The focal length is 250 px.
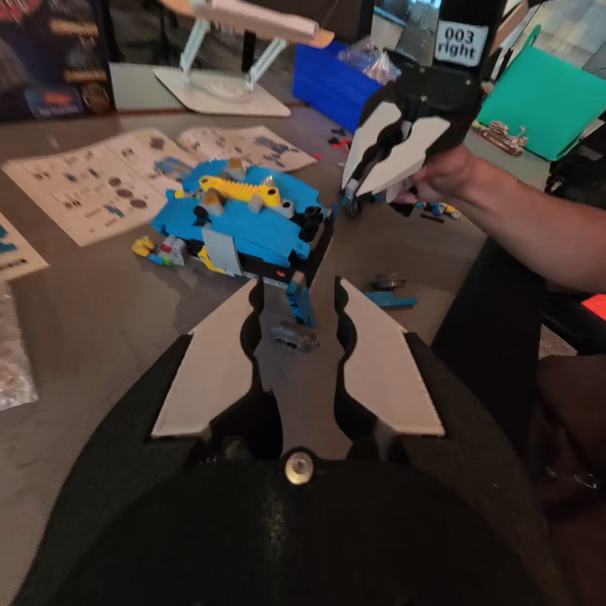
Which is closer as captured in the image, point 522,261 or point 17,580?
point 17,580

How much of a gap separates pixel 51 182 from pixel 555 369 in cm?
56.2

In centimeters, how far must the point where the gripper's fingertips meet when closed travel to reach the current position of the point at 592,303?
197.5

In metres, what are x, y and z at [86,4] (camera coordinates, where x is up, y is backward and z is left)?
(0.314, -0.267, 0.227)

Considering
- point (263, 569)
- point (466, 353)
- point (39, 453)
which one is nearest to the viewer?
point (263, 569)

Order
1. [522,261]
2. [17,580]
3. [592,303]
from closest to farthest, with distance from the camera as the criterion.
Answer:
[17,580], [522,261], [592,303]

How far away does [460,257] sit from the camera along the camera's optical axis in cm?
39.1

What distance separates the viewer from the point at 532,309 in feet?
1.06

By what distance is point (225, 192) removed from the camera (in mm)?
175

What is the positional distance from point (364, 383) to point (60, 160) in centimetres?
37.3

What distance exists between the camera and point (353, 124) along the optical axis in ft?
1.88

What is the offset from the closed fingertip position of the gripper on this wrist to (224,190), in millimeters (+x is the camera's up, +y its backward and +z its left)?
(63, -23, 54)

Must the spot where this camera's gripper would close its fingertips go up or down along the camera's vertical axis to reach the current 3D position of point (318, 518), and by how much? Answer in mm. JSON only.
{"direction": "down", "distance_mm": 52}

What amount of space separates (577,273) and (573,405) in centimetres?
18.2

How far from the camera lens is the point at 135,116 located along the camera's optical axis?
0.36 metres

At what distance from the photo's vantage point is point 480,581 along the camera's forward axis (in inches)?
1.52

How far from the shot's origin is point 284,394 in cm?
19.4

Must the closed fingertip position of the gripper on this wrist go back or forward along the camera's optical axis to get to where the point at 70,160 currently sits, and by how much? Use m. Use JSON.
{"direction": "forward", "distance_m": 0.116}

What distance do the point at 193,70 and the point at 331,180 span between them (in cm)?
38.7

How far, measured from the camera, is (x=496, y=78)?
358.3cm

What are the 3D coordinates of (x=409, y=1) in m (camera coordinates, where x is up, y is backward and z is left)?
(5.004, -4.215, -1.771)

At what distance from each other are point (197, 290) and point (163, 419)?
17.6cm

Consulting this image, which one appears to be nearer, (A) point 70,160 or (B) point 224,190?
(B) point 224,190

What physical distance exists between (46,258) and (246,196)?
6.79 inches

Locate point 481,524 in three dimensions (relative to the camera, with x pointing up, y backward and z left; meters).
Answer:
(-0.038, -0.044, -0.031)

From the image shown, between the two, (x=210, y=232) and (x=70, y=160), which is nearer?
(x=210, y=232)

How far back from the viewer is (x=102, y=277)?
20.7 centimetres
